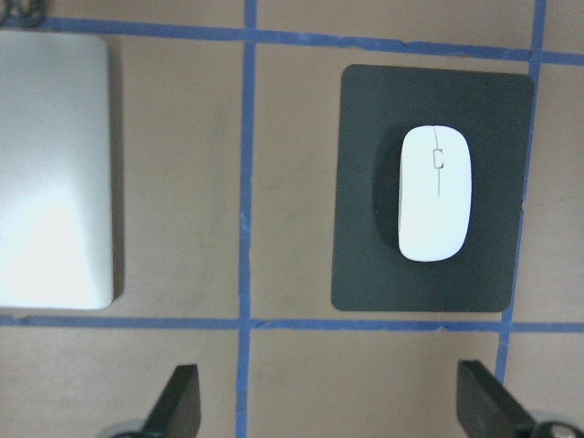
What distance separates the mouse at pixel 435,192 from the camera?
I'd estimate 33.6 cm.

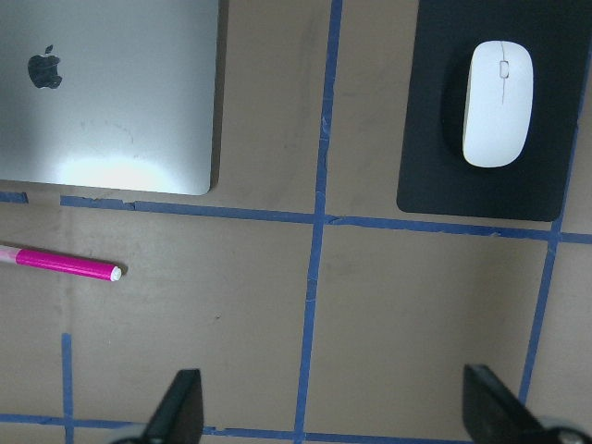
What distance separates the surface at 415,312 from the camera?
I'd estimate 44.2 cm.

